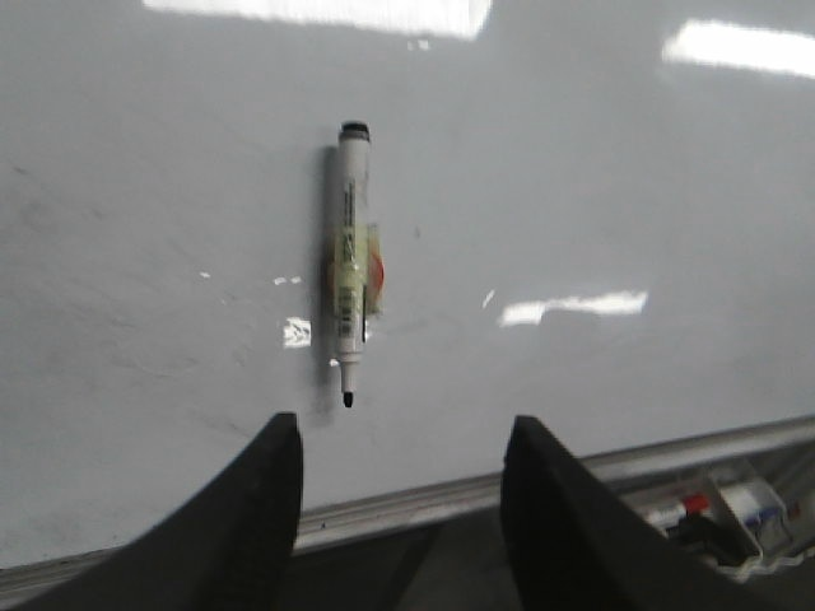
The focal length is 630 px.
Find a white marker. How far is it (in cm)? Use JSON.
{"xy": [352, 253], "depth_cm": 29.5}
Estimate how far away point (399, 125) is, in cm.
32.1
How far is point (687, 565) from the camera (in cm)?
7.1
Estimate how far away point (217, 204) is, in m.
0.28
